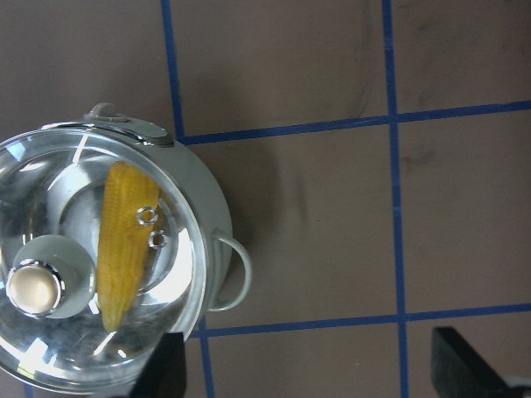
The lateral offset of the lid near column 63, row 197 from the gripper fingertips is 23.7 cm left.
The image puts the lid near column 63, row 197 at a depth of 42.8 cm.
Viewed through the wrist-mounted camera, the lid near column 63, row 197 is displaced vertically from the gripper's boresight by 2.4 cm up.
